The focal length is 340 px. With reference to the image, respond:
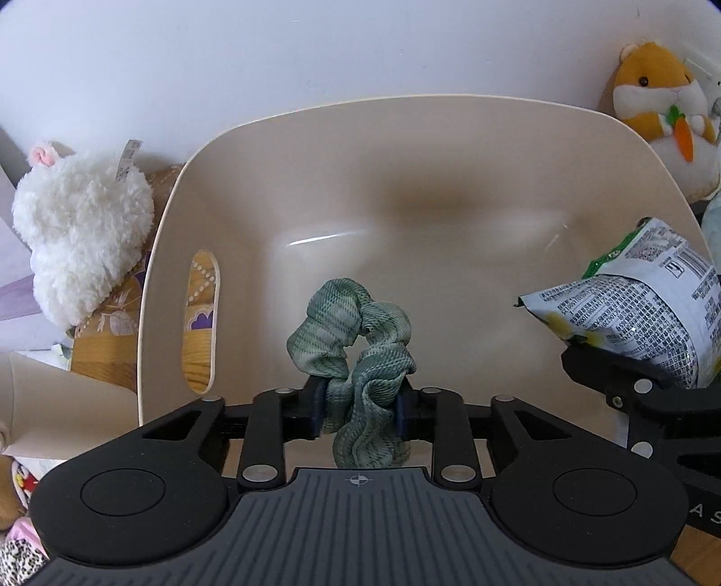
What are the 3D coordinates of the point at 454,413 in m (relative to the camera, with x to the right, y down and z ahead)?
(0.027, 0.032, 0.087)

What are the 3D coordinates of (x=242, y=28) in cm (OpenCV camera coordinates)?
(-8.9, -20.6, 18.2)

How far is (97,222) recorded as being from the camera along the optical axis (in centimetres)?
21.2

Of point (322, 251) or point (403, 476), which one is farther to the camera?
point (322, 251)

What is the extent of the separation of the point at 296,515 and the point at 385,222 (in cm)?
21.8

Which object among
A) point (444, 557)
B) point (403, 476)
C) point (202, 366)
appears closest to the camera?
point (444, 557)

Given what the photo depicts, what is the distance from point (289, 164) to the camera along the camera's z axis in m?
0.18

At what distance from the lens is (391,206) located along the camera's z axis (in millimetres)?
232

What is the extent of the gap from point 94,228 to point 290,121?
19.6 centimetres

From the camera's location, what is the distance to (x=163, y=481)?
52 millimetres

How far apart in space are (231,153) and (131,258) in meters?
0.17

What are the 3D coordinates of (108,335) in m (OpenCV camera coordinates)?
(-0.231, 0.033, 0.244)

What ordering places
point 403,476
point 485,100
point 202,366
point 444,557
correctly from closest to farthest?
point 444,557, point 403,476, point 485,100, point 202,366

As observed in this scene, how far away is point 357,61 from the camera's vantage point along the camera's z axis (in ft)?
0.80

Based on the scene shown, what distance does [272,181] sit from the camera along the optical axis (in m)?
0.19

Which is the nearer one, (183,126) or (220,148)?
(220,148)

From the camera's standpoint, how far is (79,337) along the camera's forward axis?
247mm

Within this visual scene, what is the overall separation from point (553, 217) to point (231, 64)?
0.913 ft

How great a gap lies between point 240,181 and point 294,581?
0.19 metres

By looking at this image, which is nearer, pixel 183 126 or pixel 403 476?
pixel 403 476

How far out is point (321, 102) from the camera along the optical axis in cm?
27.1

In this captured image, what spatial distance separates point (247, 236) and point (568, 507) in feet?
0.73

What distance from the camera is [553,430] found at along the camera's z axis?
0.239 feet
